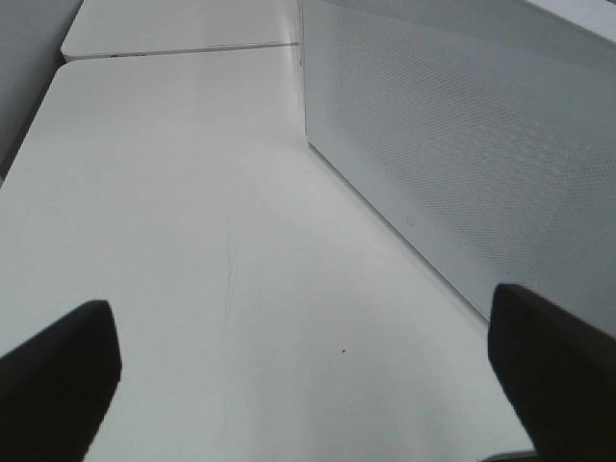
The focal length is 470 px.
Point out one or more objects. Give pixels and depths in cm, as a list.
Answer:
- white perforated panel (462, 155): 32.3 cm

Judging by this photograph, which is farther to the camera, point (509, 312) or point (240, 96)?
point (240, 96)

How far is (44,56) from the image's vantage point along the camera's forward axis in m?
0.684

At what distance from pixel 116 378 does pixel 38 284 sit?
1.209ft

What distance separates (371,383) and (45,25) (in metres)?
0.670

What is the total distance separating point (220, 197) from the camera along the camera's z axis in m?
0.497

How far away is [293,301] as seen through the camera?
412 millimetres

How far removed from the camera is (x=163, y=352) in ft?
1.265

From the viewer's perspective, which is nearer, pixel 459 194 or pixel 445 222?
pixel 459 194

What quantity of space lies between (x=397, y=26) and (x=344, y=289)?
0.714 ft

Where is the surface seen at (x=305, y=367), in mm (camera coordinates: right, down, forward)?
(-1, 123, 372)

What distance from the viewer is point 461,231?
363 millimetres

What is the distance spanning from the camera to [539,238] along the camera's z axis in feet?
0.970

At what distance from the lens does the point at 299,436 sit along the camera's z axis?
0.339 meters

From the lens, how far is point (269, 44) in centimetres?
69.3

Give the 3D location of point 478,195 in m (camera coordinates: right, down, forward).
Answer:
(0.118, -0.010, 0.327)

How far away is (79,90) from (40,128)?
0.080 meters

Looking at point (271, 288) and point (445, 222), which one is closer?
point (445, 222)
